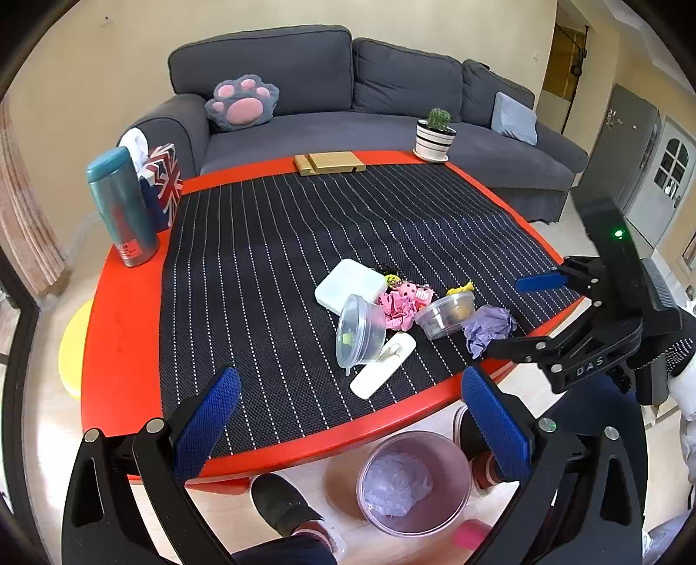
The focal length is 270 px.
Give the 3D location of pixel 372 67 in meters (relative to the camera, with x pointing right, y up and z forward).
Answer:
(0.099, 1.038, 0.889)

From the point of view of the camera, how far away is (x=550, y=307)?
0.970ft

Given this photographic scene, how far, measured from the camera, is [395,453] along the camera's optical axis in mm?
529

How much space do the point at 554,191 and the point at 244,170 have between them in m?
1.70

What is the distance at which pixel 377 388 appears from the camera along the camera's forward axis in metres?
0.21

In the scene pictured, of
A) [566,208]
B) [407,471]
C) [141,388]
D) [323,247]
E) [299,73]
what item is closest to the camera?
[141,388]

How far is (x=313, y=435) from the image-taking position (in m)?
0.19

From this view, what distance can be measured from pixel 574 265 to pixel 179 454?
314 millimetres

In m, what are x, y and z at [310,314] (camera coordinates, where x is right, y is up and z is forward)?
(-0.039, -0.019, 0.260)

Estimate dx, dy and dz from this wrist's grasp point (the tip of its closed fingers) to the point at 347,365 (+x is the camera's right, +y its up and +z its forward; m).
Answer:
(-0.003, -0.021, 0.074)

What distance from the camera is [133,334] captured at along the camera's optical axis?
8.63 inches

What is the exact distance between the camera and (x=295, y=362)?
0.742 feet

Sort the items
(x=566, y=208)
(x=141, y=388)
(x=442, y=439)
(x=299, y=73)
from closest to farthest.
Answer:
(x=141, y=388), (x=442, y=439), (x=299, y=73), (x=566, y=208)

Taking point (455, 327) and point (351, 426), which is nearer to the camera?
point (351, 426)

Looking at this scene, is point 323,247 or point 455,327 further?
point 323,247

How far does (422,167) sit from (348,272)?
405 millimetres

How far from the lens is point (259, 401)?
0.20 m

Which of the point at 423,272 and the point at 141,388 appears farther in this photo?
the point at 423,272

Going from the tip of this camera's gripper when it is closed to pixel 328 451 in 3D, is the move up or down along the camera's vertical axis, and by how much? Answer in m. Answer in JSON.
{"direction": "down", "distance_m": 0.088}

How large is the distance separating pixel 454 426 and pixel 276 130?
1074mm

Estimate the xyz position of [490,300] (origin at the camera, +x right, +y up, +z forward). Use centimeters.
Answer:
(16.9, -0.7, 29.4)

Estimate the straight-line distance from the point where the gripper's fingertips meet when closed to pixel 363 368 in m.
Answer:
0.10

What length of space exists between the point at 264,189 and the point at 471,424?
2.356 ft

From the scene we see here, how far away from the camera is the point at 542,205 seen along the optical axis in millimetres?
1267

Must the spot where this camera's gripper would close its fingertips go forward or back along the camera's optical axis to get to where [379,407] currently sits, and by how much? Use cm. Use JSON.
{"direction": "forward", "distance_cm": 7.5}

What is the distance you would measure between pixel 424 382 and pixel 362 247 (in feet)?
0.59

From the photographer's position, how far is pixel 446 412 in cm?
66.0
